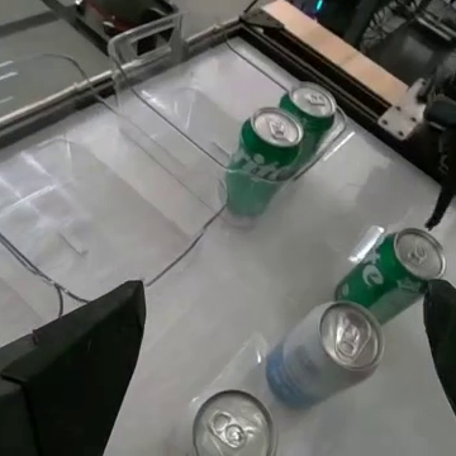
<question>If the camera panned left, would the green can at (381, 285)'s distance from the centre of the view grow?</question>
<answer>yes</answer>
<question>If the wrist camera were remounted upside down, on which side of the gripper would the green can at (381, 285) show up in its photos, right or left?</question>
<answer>left</answer>
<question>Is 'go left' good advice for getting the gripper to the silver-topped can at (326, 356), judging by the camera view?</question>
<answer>no</answer>
